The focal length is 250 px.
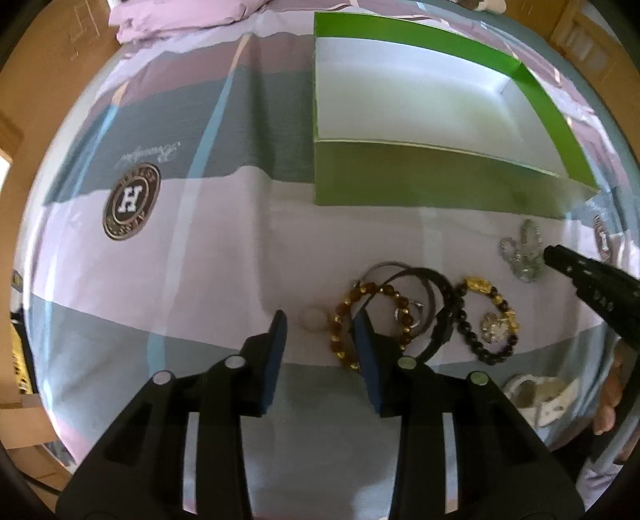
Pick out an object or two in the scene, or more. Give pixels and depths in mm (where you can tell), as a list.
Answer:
- black-and-gold bead bracelet (490, 315)
- brown-and-gold bead bracelet (340, 320)
- watch (435, 303): 158 mm
- silver chain (522, 251)
- green box (404, 180): 141 mm
- pale round stone (314, 319): 156 mm

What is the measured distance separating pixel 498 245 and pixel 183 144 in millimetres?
304

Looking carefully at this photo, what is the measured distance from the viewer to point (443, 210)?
0.177m

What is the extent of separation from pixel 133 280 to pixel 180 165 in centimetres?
11.1

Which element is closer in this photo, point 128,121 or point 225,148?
point 225,148

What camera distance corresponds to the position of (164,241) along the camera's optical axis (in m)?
0.170

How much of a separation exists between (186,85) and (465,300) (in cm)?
38.3

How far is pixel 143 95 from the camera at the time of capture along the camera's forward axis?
22.7cm

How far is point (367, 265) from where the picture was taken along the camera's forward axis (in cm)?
16.6

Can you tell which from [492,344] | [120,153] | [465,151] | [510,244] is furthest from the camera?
[120,153]

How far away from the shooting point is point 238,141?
18.8 cm

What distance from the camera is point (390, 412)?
6.2 centimetres

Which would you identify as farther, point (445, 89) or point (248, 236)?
point (445, 89)

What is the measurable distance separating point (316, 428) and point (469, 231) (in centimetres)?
18.6

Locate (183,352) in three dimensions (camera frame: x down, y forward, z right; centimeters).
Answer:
(7.0, 14.7, -9.8)

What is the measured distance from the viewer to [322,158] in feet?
0.401

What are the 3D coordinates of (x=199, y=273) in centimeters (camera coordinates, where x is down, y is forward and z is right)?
(1.4, 16.4, -8.7)

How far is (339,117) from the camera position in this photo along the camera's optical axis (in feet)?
0.654
